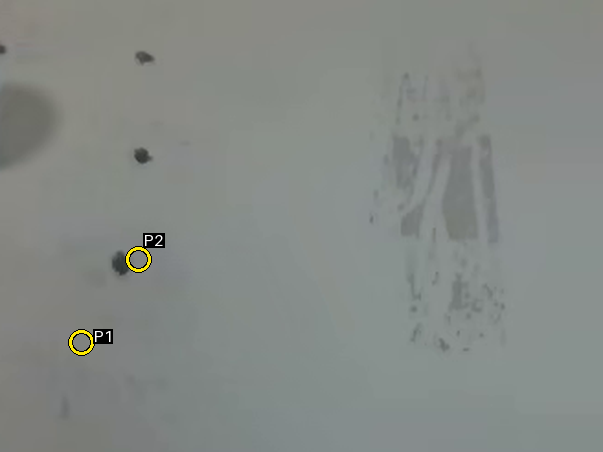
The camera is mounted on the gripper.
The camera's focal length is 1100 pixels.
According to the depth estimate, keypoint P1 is 0.450 meters from the camera.
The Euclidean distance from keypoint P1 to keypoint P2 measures 0.047 meters.
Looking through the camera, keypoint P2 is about 0.478 meters away.
